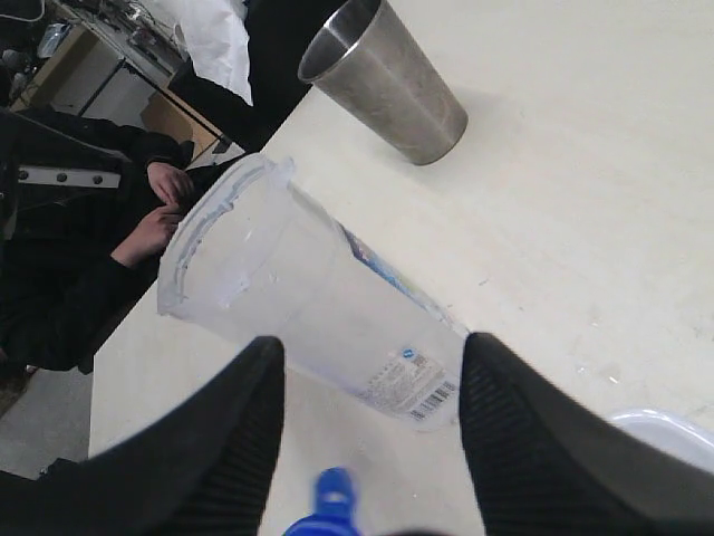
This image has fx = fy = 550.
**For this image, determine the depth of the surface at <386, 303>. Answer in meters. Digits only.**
0.253

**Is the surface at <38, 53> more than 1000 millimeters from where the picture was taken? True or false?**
True

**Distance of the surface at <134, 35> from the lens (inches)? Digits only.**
120.9

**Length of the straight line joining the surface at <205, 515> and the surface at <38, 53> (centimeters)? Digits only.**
327.4

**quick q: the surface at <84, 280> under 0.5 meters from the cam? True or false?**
False

